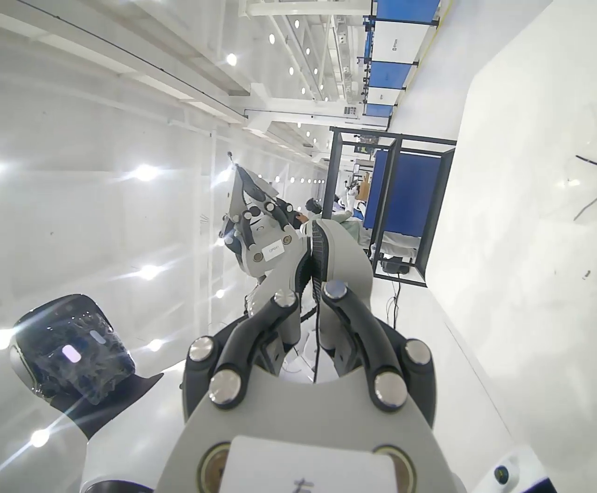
The point at column 104, row 439 is how far from the camera in feet? Roughly is fine. Digits only. Answer: 1
Hey, which is nearer the camera, the point at column 190, row 286 or the point at column 309, row 250? Answer: point at column 309, row 250
What distance is the point at column 162, row 315 from the camera at in feet? Roughly is fine. Digits only. Answer: 12
Depth to the point at column 372, row 116, please. Answer in feet. Roughly is fine. Digits only. Answer: 19
Camera distance of the point at column 426, row 198 in feet? Roughly is fine. Digits only. Answer: 6
What's the z-distance of the point at column 413, row 61 from the camera in feet? Roughly is fine. Digits only. Answer: 14
